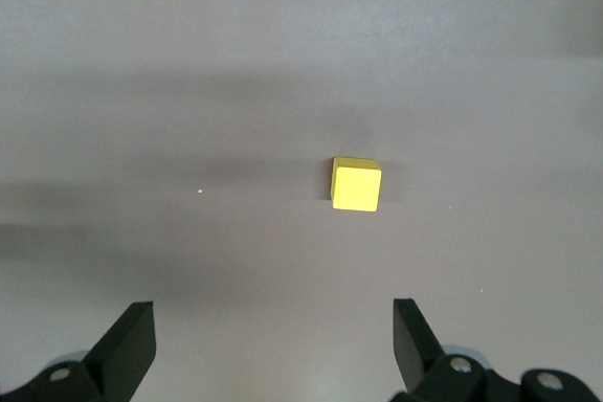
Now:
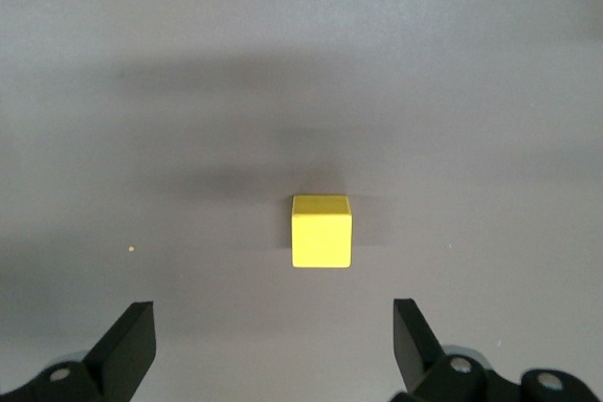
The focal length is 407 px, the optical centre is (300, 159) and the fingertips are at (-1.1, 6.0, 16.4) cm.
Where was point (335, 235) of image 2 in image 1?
[367, 185]
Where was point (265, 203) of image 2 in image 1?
[309, 161]
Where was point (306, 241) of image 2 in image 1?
[344, 188]
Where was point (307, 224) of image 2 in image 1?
[346, 175]
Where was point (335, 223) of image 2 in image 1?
[368, 175]
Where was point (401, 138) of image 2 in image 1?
[420, 120]
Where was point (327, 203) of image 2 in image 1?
[361, 162]
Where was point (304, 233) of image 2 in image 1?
[343, 182]
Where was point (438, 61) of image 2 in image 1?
[452, 63]
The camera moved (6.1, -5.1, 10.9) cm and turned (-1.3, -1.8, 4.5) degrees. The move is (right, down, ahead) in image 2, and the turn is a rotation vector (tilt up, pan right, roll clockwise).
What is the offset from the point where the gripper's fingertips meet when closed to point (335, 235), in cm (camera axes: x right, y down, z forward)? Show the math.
Same point in image 1: (367, 185)
Lens distortion: small
Corrected for the turn = (367, 185) rotated by (1.3, 1.8, -4.5) degrees = (382, 170)
Disparity in y = 170 - 235 = -65 px
Pixels from centre = 170 - 159 = 11 px
Depth = (focal length × move down - pixels from centre × move ahead) / disparity = (407 × (-5.1) - 11 × 10.9) / (-65) = (-2075.7 - 119.9) / (-65) = -2195.6 / (-65) = 33.8 cm
Right of the camera = (x - centre x) × depth / focal length = (335 - 300) × 33.8 / 407 = 2.9 cm
Down from the camera = (y - centre y) × depth / focal length = (235 - 159) × 33.8 / 407 = 6.3 cm
From the fingertips = (right, down, depth) - fingertips = (2.9, 6.3, 33.8) - (-1.1, 6.0, 16.4) = (4.0, 0.3, 17.4) cm
If I closed now, would that point be between the fingertips? no
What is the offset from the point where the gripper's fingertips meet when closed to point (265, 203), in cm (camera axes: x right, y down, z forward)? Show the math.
Same point in image 1: (309, 161)
Lens distortion: small
Corrected for the turn = (309, 161) rotated by (1.3, 1.8, -4.5) degrees = (322, 151)
Disparity in x = 322 - 265 = 57 px
Pixels from centre = 322 - 300 = 22 px
Depth = (focal length × move right - pixels from centre × move ahead) / disparity = (407 × 6.1 - 22 × 10.9) / 57 = (2482.7 - 239.8) / 57 = 2242.9 / 57 = 39.3 cm
Right of the camera = (x - centre x) × depth / focal length = (265 - 300) × 39.3 / 407 = -3.4 cm
Down from the camera = (y - centre y) × depth / focal length = (203 - 159) × 39.3 / 407 = 4.2 cm
From the fingertips = (right, down, depth) - fingertips = (-3.4, 4.2, 39.3) - (-1.1, 6.0, 16.4) = (-2.3, -1.8, 22.9) cm
If I closed now, would that point be between the fingertips? no
